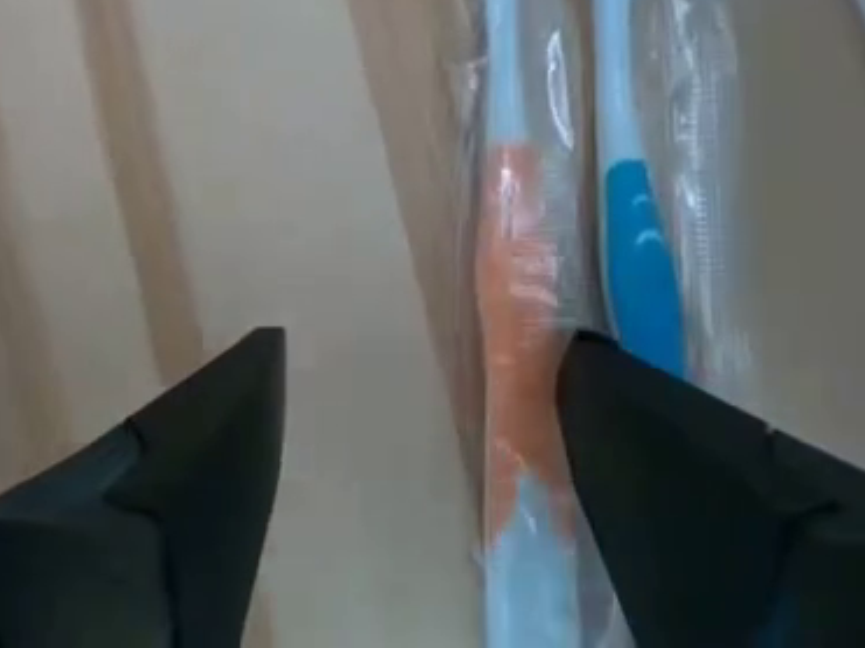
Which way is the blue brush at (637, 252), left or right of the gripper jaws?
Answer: Right.
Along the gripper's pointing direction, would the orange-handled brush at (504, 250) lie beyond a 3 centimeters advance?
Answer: No.
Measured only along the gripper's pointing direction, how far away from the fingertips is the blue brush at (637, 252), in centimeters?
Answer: 1.4 centimeters.
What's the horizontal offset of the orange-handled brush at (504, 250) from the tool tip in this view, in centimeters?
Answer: 1.4 centimeters right.
